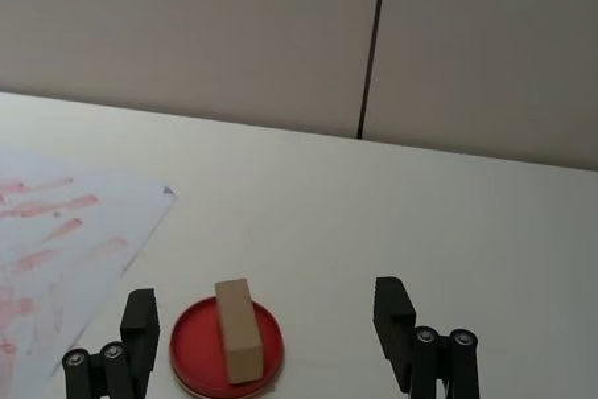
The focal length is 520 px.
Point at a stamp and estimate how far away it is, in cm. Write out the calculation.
Position in the image: (239, 329)
Edges: (233, 281), (248, 382)
Apparent size = sqrt((248 - 233)^2 + (382 - 281)^2) = 102 px
True size: about 5.3 cm
Distance = focal length * true size / apparent size = 520 * 5.3 / 102 = 27.0 cm
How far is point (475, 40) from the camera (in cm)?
40.4
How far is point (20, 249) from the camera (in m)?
0.369
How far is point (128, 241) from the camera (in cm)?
37.8
